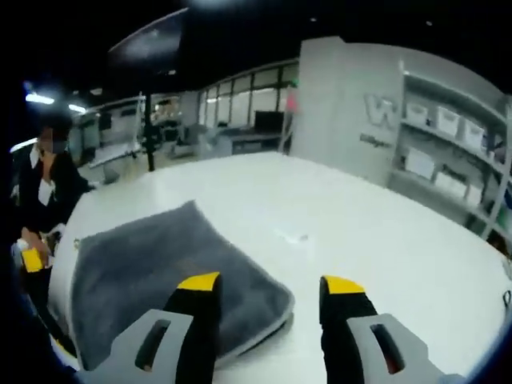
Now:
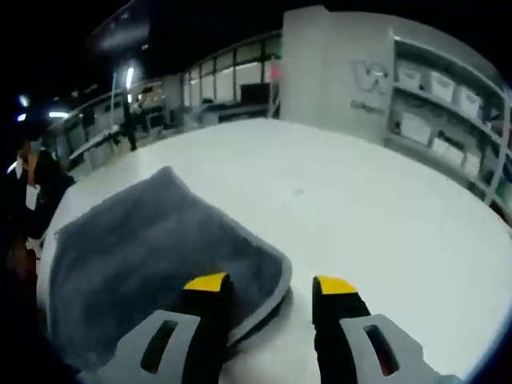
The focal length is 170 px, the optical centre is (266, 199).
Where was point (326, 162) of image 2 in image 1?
[331, 208]
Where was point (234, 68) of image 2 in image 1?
[251, 92]
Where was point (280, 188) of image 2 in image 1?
[289, 232]
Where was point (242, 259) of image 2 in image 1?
[260, 290]
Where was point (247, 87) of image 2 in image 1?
[262, 114]
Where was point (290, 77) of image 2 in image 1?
[303, 108]
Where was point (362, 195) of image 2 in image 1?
[357, 241]
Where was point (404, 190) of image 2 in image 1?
[397, 234]
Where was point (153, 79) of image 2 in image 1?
[171, 93]
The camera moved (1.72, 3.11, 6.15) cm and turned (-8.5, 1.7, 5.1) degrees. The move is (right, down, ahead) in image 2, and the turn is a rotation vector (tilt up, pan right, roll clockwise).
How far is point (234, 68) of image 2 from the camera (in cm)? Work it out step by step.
In image 1: (251, 92)
Lens distortion: too large to triangulate
Depth by eye: about 334.1 cm
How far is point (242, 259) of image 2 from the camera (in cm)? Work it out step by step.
In image 1: (260, 290)
Lens distortion: too large to triangulate
Depth by eye: about 14.1 cm
